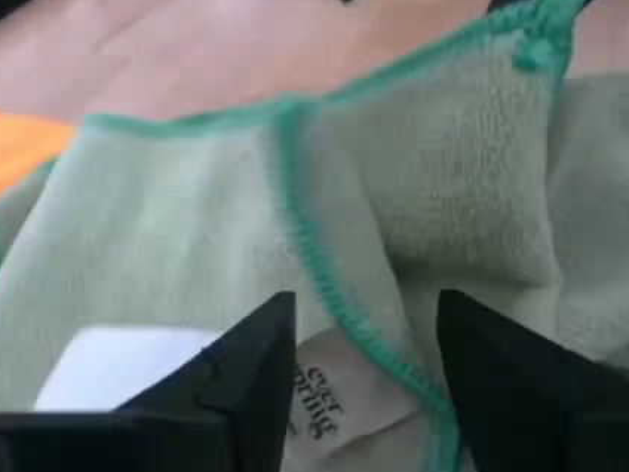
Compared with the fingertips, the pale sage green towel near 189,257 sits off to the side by 5.0 centimetres to the left.
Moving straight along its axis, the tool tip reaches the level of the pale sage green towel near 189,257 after 3.3 centimetres.
